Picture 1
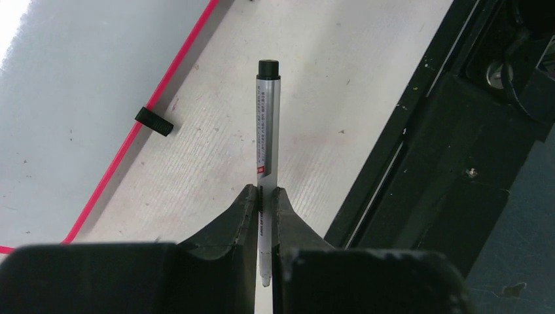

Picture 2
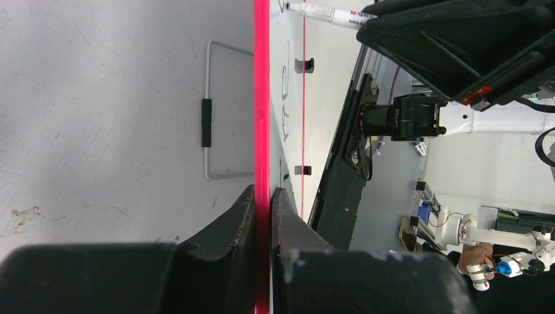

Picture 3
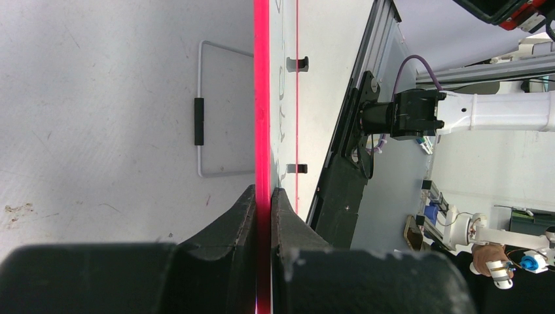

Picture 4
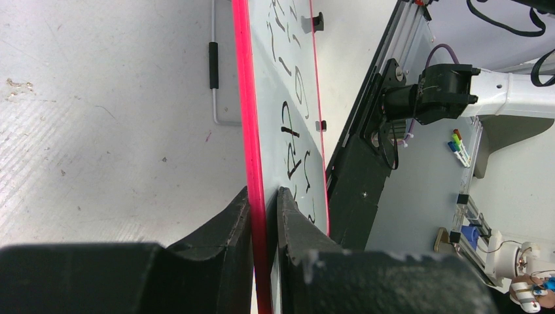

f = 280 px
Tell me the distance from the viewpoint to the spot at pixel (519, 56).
26.7 inches.
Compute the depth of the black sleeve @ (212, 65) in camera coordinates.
12.8 inches.
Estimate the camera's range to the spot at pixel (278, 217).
4.0 inches.
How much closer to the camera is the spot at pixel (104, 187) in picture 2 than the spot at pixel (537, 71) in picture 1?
2.5 inches.
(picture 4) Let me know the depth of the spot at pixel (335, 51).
18.4 inches.
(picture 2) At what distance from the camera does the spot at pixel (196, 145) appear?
12.0 inches.
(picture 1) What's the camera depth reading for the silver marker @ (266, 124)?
5.0 inches.
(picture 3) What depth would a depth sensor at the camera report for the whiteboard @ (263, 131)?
4.4 inches.
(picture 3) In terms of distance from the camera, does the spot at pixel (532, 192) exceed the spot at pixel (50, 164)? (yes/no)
Yes.
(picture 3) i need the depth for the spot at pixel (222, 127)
13.5 inches.
